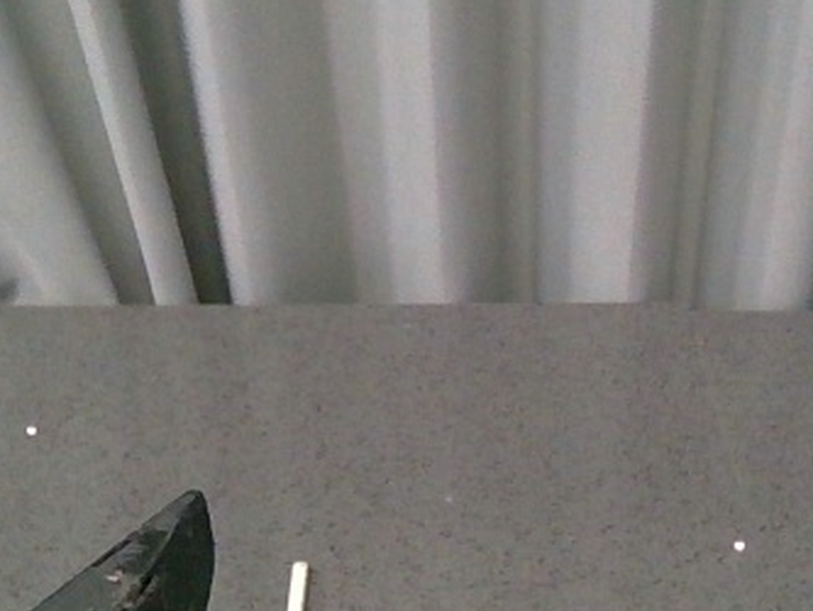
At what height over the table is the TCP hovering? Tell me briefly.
The tips are 28.8 centimetres up.
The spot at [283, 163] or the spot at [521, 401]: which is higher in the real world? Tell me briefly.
It's the spot at [283, 163].
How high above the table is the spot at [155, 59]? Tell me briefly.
Its height is 17.1 centimetres.
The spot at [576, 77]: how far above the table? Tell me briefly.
It's 15.7 centimetres up.
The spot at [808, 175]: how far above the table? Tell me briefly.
It's 9.5 centimetres up.
